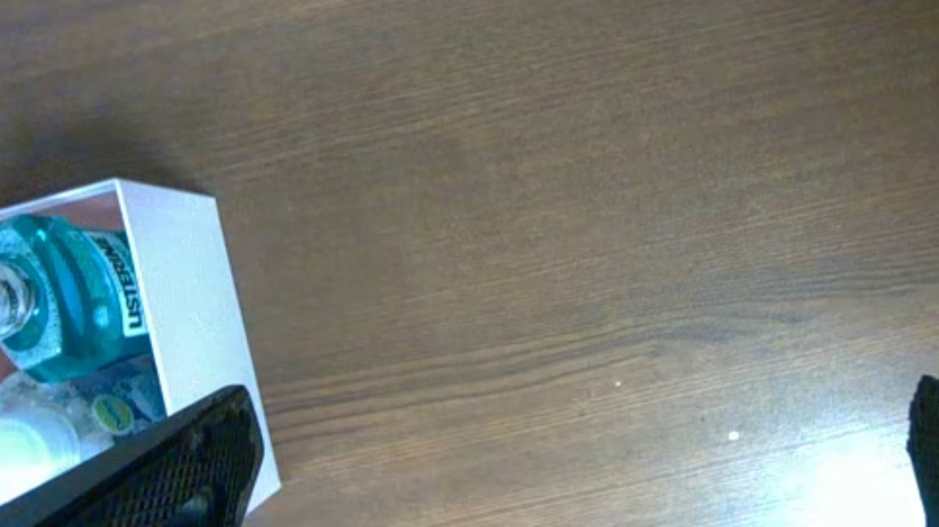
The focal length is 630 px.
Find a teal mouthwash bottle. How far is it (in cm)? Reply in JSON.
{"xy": [43, 298], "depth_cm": 27.7}
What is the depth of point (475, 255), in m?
0.407
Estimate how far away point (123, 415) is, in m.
0.310
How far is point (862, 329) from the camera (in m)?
0.402
